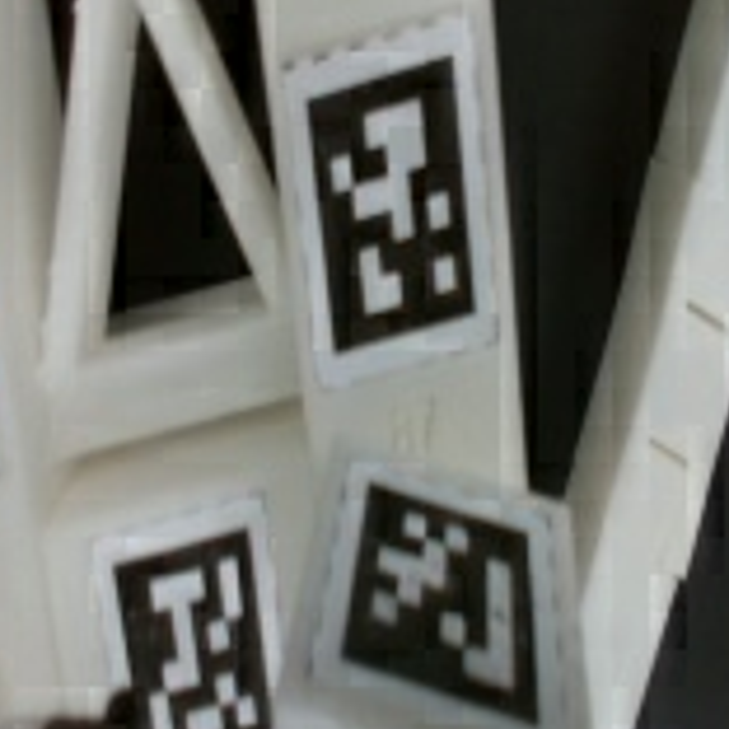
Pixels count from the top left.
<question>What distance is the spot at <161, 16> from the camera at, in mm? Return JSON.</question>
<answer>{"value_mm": 107}</answer>
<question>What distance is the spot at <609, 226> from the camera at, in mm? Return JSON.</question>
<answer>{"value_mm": 194}</answer>
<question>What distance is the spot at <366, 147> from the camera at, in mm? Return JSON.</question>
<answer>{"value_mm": 99}</answer>
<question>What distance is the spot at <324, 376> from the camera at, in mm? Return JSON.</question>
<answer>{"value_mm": 104}</answer>
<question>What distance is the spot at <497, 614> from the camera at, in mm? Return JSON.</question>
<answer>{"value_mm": 80}</answer>
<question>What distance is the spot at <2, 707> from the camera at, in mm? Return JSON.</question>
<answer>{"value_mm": 111}</answer>
